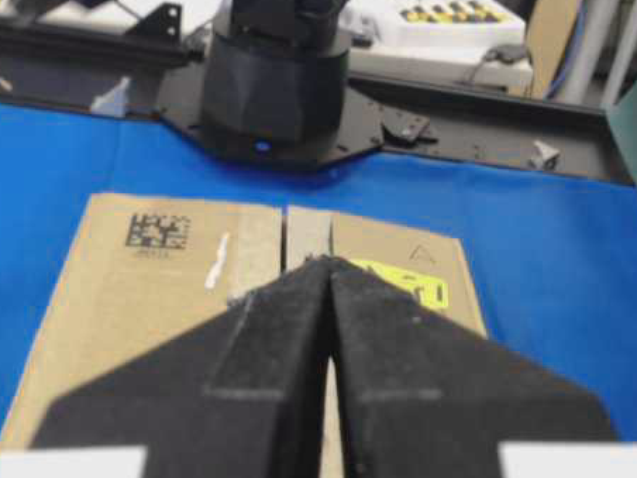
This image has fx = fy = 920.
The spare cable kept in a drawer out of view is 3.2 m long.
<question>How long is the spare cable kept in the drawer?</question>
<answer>3.2 m</answer>
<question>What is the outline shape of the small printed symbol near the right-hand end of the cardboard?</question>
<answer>The small printed symbol is a triangle.</answer>
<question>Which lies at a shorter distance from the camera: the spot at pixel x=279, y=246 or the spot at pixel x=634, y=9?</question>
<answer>The spot at pixel x=279, y=246 is in front.</answer>
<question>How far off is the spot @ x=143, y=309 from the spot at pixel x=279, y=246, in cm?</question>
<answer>It's about 8.7 centimeters.</answer>
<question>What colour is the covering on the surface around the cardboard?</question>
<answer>The covering is blue.</answer>
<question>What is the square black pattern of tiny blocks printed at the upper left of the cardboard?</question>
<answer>A 2D barcode</answer>
